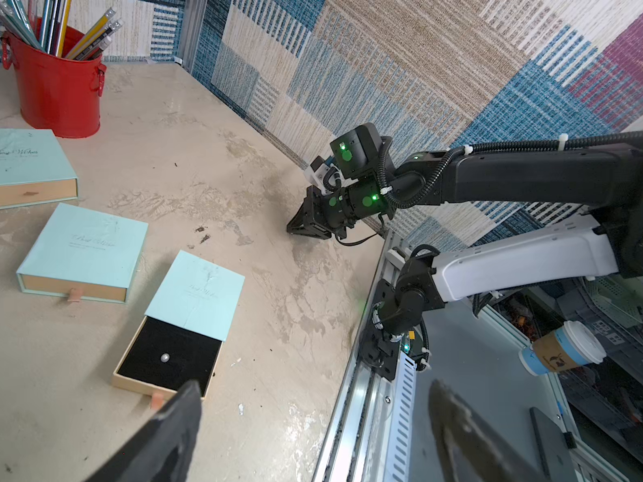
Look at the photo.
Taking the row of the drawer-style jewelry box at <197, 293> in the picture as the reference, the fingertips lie below it.
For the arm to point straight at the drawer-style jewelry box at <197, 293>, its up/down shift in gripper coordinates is 0.118 m down.
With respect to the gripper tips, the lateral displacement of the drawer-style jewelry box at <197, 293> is 0.144 m to the left.
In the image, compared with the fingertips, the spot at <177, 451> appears lower.
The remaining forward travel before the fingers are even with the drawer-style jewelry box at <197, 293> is 0.202 m.
